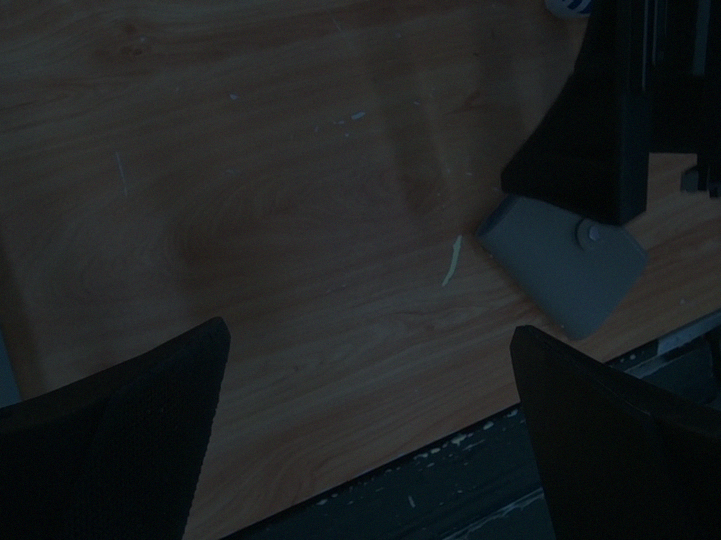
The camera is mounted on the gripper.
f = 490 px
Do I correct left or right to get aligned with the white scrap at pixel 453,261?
right

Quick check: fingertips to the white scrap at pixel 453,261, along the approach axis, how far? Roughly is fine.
5 inches

